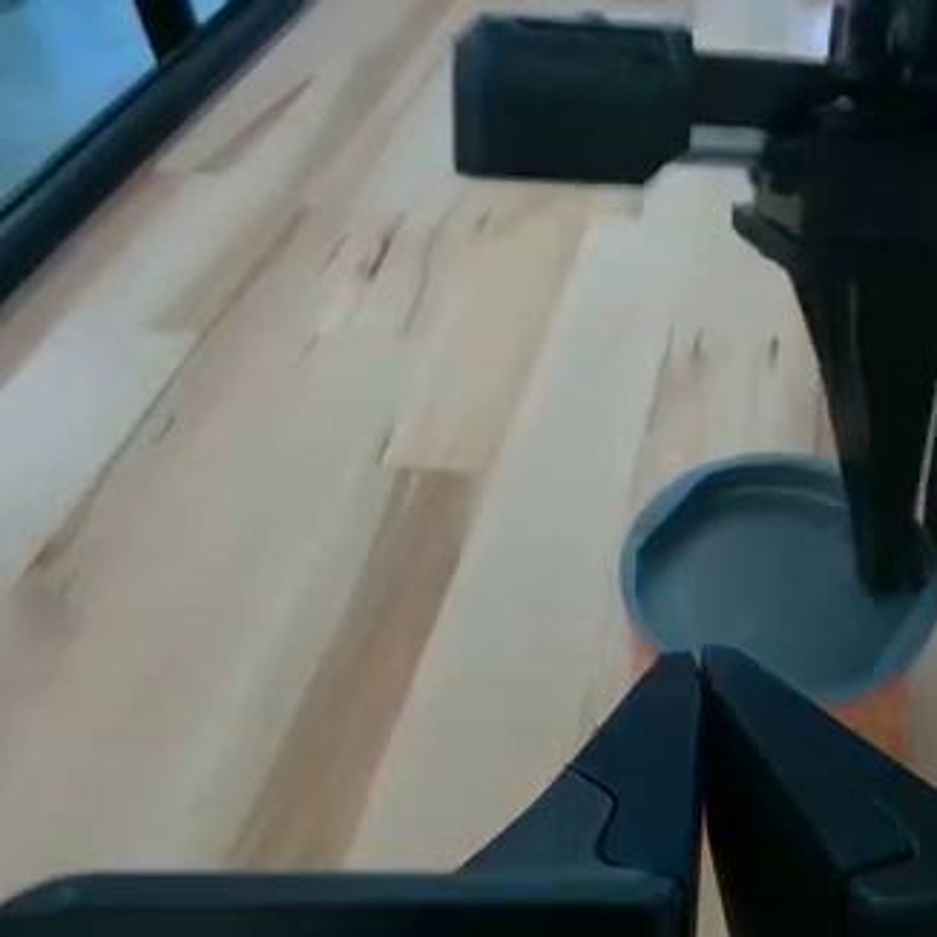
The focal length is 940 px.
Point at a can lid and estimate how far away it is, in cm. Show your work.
Position in the image: (742, 579)
Opposite edges: (635, 520), (936, 617)
Span in pixels = √((936 - 635)² + (617 - 520)²) = 316 px
Real span ≈ 6.3 cm
Distance = focal length · real span / span in pixels = 940 · 6.3 / 316 = 18.7 cm
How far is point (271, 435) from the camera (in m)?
0.312
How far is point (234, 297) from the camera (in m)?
0.365
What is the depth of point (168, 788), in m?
0.230
